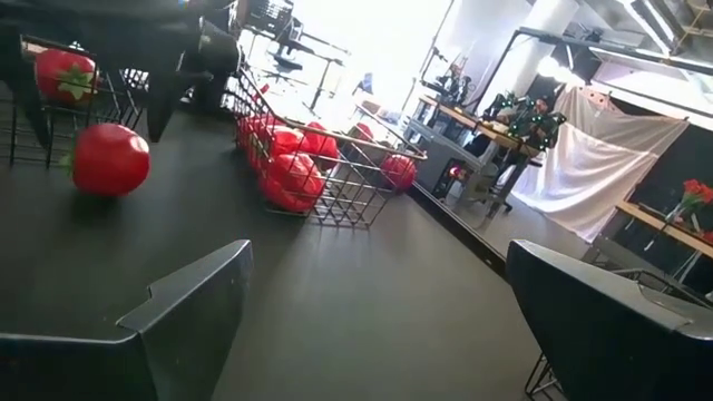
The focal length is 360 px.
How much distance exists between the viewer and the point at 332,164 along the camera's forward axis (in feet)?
1.939

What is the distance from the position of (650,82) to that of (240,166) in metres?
5.583

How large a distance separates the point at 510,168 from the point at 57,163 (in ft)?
12.684

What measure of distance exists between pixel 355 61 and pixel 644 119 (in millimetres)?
3108

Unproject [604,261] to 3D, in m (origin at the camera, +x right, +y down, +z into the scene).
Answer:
(1.981, 0.508, 2.853)

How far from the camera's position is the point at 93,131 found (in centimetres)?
31.7

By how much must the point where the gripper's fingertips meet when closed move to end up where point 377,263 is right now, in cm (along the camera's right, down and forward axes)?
(1.7, 6.3, 33.7)

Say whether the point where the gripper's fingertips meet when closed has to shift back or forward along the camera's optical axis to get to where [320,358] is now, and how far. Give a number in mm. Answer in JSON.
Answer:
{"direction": "forward", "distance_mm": 174}

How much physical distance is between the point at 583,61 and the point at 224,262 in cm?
582.2

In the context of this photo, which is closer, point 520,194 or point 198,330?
point 198,330

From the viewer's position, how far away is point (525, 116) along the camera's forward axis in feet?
11.717

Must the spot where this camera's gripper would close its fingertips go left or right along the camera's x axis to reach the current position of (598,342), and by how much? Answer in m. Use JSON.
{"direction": "right", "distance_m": 0.039}

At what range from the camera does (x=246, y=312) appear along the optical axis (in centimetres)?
29.3

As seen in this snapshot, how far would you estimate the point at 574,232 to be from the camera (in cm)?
409.9

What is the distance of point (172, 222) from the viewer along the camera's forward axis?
35.7 centimetres

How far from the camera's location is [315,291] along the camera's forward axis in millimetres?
352

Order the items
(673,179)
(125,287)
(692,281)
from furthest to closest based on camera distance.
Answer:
(673,179)
(692,281)
(125,287)

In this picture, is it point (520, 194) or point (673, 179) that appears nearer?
point (673, 179)

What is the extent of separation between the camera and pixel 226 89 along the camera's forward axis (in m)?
0.676

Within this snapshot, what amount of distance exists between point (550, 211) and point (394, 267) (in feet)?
14.388

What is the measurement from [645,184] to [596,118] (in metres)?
0.923

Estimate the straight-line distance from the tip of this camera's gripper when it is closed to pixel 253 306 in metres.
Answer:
0.226

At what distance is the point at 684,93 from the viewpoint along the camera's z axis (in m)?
4.171

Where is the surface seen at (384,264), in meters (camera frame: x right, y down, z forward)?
(0.037, 0.084, 0.454)

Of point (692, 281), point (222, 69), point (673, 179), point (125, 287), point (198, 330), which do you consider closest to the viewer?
point (198, 330)

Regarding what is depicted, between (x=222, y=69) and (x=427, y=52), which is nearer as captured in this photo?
(x=222, y=69)

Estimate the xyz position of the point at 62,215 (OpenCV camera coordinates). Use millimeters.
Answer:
(-249, 16, 306)
